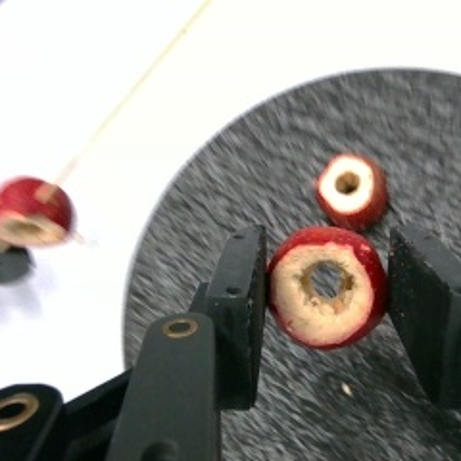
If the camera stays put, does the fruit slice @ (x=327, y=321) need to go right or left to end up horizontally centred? Left.
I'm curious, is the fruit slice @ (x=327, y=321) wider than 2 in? No.
